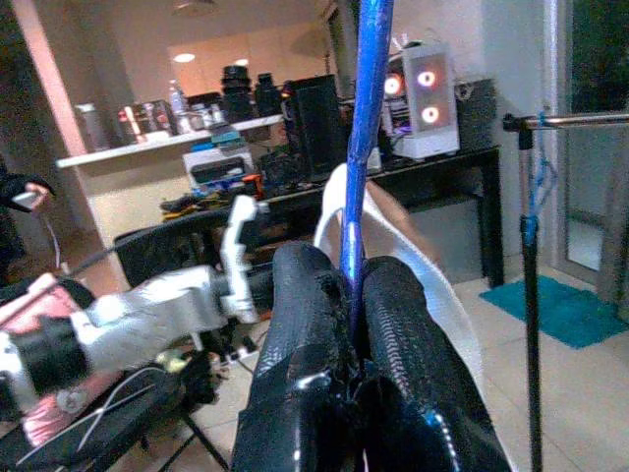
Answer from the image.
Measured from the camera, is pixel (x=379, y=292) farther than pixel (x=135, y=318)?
no
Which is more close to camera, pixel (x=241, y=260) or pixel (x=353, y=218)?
pixel (x=353, y=218)
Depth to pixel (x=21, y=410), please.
roughly 0.290 m
